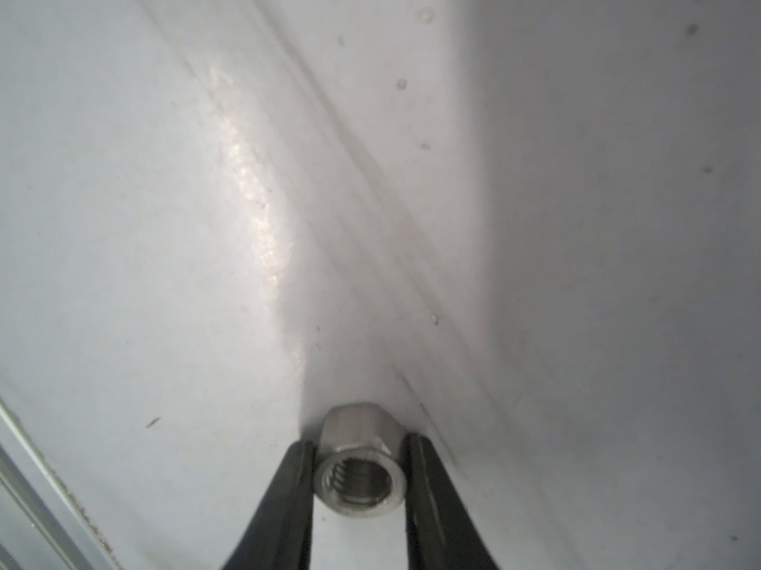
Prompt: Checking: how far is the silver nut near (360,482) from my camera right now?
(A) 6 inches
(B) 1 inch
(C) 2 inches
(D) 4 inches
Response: (D) 4 inches

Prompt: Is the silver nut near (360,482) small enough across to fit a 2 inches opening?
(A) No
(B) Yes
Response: (B) Yes

